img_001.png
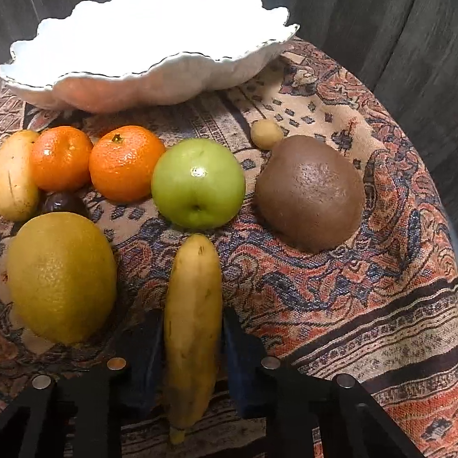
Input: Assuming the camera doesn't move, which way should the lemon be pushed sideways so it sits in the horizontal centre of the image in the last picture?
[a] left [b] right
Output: b
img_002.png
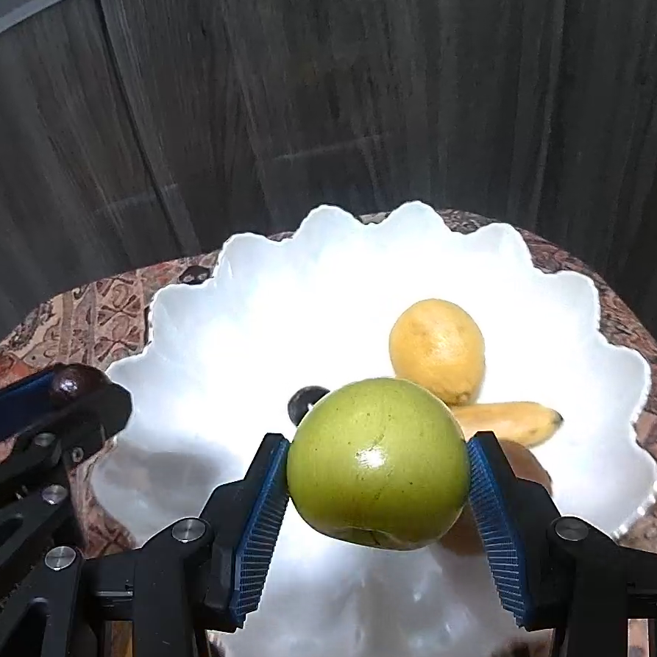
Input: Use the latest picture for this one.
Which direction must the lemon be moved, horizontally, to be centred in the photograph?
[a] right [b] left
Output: b
